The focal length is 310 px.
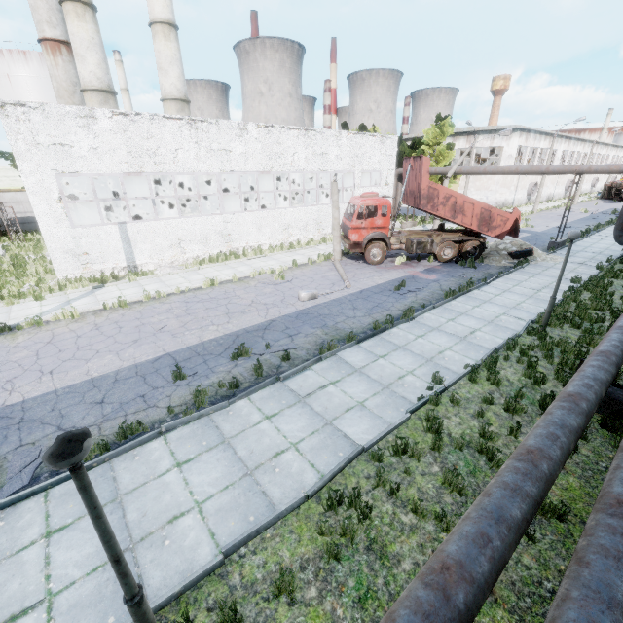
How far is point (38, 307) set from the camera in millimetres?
13297

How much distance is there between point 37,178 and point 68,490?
14971 mm

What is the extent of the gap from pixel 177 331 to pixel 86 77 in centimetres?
3135

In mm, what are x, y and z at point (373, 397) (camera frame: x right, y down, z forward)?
(1540, 2147, 7762)

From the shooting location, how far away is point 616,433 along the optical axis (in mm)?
6559

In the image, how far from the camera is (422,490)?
18.0 feet

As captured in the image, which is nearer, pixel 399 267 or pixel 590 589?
pixel 590 589

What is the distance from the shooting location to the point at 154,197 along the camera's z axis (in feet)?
56.7

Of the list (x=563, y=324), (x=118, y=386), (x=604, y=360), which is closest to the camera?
(x=604, y=360)

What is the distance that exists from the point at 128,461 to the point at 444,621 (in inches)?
228

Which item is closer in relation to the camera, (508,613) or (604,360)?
(508,613)

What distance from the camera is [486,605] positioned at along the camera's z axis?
159 inches

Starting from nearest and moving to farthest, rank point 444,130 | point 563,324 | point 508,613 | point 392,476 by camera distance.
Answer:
point 508,613 < point 392,476 < point 563,324 < point 444,130

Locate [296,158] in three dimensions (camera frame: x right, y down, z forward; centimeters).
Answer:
(-107, -1084, 2203)

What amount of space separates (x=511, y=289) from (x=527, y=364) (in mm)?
7380

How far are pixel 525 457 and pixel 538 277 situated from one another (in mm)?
14990

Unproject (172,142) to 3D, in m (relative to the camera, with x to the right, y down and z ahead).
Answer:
(-7.58, -9.23, 17.02)

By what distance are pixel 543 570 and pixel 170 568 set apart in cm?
527

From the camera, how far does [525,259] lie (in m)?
18.4

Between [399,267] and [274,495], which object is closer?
[274,495]

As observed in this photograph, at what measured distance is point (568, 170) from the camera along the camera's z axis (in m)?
19.9

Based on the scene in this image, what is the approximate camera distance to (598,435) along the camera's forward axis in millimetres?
6582

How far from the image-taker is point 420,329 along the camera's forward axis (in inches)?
436
